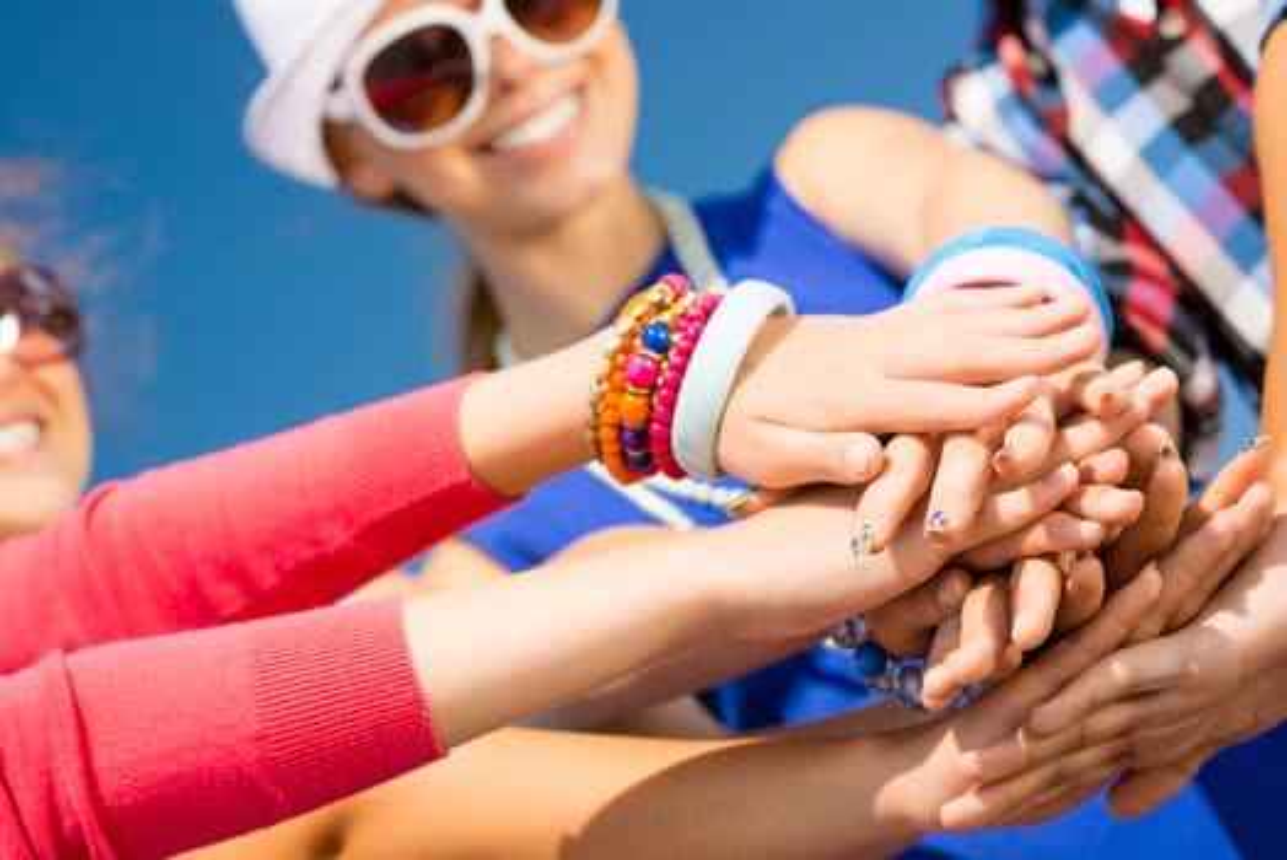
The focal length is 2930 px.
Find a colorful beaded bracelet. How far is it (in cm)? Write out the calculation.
Location: (644, 379)
Edge pixels: (617, 480), (676, 273)
Apparent span = sqrt((676 - 617)**2 + (480 - 273)**2) = 215 px
Actual span ~ 7.3 cm
Distance = focal length * actual span / apparent span = 2930 * 7.3 / 215 = 99.5 cm
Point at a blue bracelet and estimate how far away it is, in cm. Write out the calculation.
Location: (1018, 244)
Edge pixels: (934, 251), (1099, 278)
Apparent span = sqrt((1099 - 934)**2 + (278 - 251)**2) = 167 px
Actual span ~ 5.8 cm
Distance = focal length * actual span / apparent span = 2930 * 5.8 / 167 = 101.8 cm
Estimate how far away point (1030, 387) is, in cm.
92.7
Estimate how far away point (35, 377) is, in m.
1.322
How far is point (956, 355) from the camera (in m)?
0.949
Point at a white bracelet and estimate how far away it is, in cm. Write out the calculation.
Location: (720, 369)
Edge pixels: (681, 465), (757, 281)
Apparent span = sqrt((757 - 681)**2 + (465 - 281)**2) = 199 px
Actual span ~ 6.6 cm
Distance = focal length * actual span / apparent span = 2930 * 6.6 / 199 = 97.2 cm
